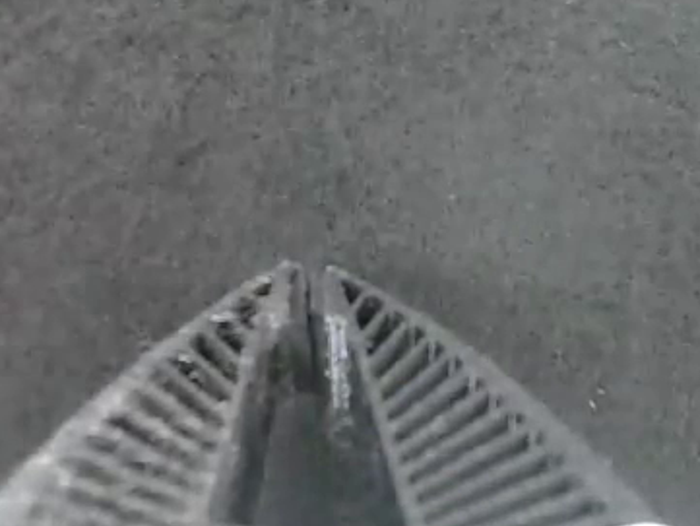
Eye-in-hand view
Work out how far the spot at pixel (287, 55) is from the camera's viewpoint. about 0.155 m
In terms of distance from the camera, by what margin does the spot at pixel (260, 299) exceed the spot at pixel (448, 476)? about 0.030 m
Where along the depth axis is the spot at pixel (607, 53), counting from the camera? about 0.167 m
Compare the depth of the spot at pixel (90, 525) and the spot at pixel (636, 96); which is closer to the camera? the spot at pixel (90, 525)
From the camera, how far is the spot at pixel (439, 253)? about 0.153 m
